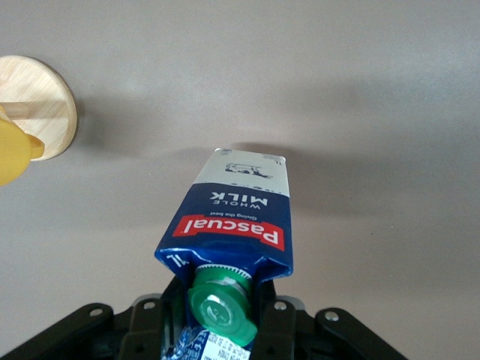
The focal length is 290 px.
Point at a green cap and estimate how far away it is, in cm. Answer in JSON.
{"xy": [219, 294], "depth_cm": 12.8}
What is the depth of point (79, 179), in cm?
39.7
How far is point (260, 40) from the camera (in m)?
0.329
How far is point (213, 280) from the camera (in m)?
0.132
